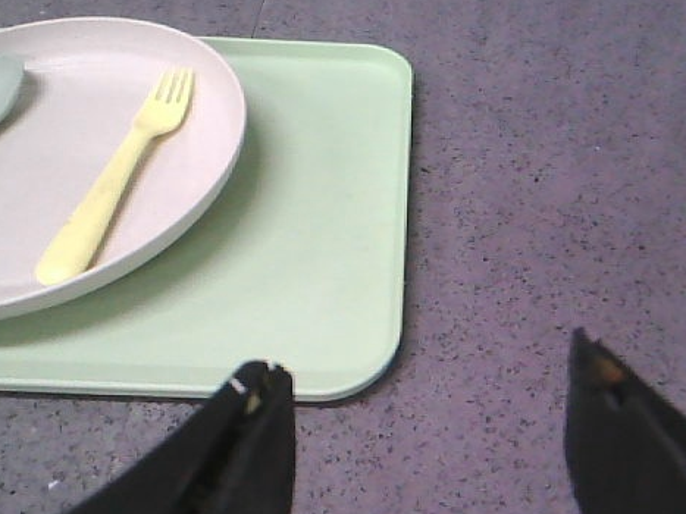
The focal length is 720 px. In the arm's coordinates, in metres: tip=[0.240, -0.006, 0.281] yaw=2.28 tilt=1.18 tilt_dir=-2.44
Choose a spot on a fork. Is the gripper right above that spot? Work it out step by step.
Fork: at (110, 181)
Where the gripper would land: below the picture
Offset right in the picture ≈ -0.166 m
Offset up in the picture ≈ 0.233 m
Picture right, in the arm's axes = (cos(yaw), sin(yaw)) = (cos(2.28), sin(2.28)) = (-0.651, 0.759)
Picture up, in the arm's axes = (-sin(yaw), cos(yaw)) = (-0.759, -0.651)
Move = offset right × picture right + offset up × picture up = -0.166 × (-0.651, 0.759) + 0.233 × (-0.759, -0.651) = (-0.069, -0.278) m
New position = tip + move = (0.240, -0.006) + (-0.069, -0.278) = (0.171, -0.284) m
Length of the move = √((-0.069)² + (-0.278)²) = 0.286 m
Lined up (within 0.02 m)? 0.286 ≥ 0.02, so no
